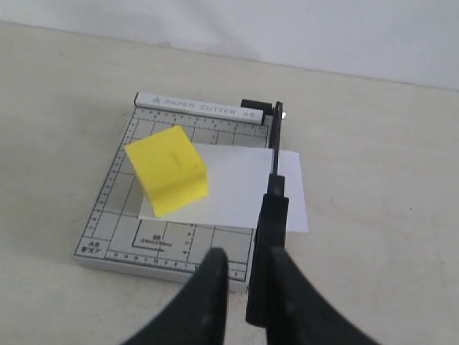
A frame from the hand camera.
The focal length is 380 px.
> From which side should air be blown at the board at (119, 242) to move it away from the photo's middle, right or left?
Right
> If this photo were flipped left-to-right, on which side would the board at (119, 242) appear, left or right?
Right
